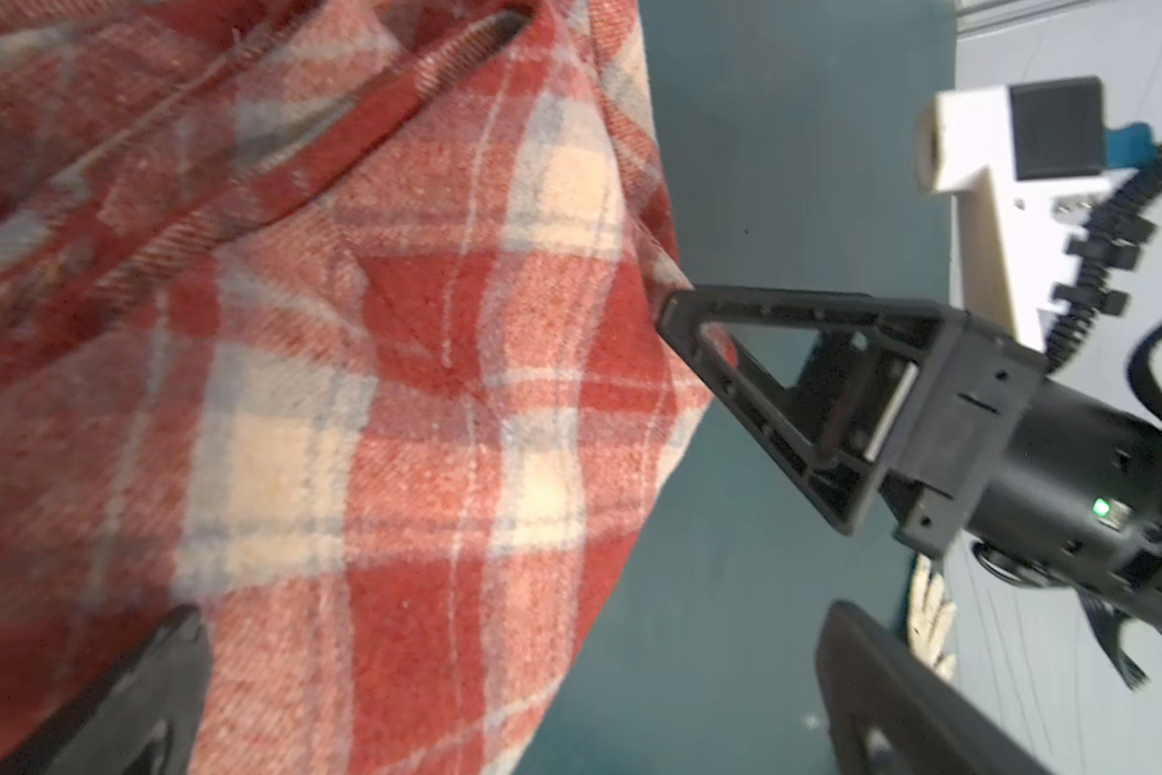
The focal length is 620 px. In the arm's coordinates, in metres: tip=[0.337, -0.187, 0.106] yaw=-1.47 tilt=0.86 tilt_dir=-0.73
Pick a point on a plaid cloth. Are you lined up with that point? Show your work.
Plaid cloth: pixel (155, 287)
Spot straight below the gripper: (350, 564)
Error right in the image ~ -0.037 m
Error up in the image ~ 0.055 m
Image right, in the arm's axes = (cos(yaw), sin(yaw)) = (cos(-1.47), sin(-1.47)) = (0.101, -0.995)
Image up, in the arm's axes = (-sin(yaw), cos(yaw)) = (0.995, 0.101)
Move = error right * image right + error up * image up = -0.037 * (0.101, -0.995) + 0.055 * (0.995, 0.101) = (0.051, 0.042) m
New position = tip + move = (0.337, -0.187) + (0.051, 0.042) = (0.388, -0.145) m
Distance to move = sqrt(0.051**2 + 0.042**2) = 0.066 m
Lined up (within 0.02 m)? 0.066 >= 0.02, so no
